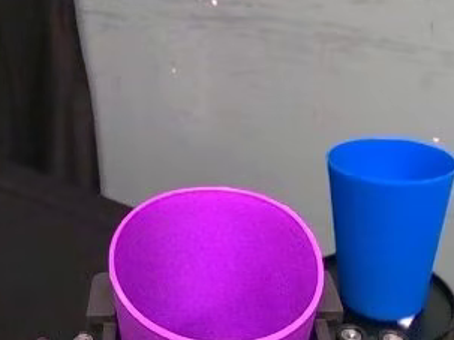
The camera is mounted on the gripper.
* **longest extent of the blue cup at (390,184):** 4 inches
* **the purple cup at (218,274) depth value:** 7 inches
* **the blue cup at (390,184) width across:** 2 inches
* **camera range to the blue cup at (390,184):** 11 inches
